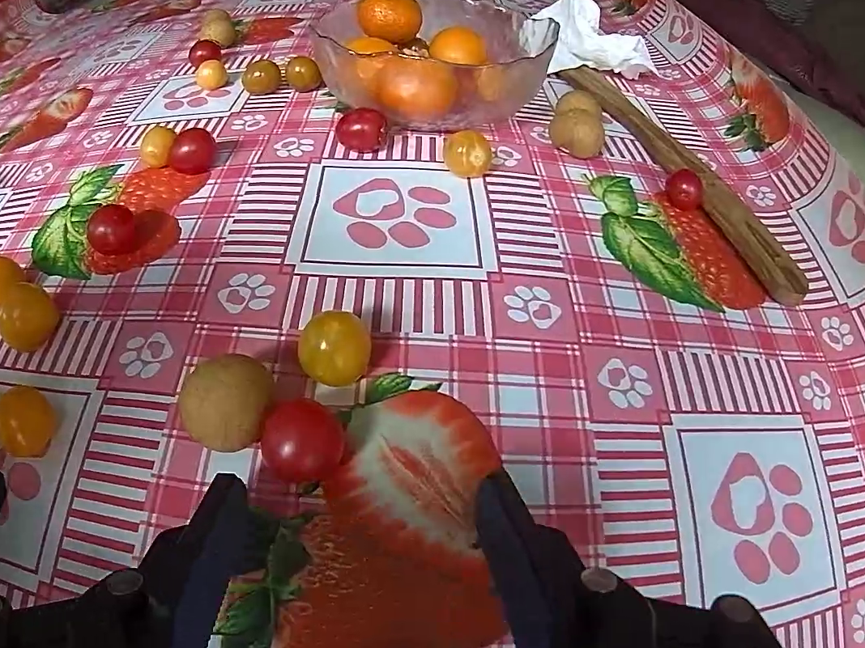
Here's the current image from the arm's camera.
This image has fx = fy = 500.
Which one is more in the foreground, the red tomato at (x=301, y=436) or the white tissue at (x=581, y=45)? The red tomato
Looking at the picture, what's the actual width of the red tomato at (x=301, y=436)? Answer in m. Around 0.021 m
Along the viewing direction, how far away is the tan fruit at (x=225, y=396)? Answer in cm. Around 12.2 cm
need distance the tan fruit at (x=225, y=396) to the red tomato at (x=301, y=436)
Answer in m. Around 0.022 m
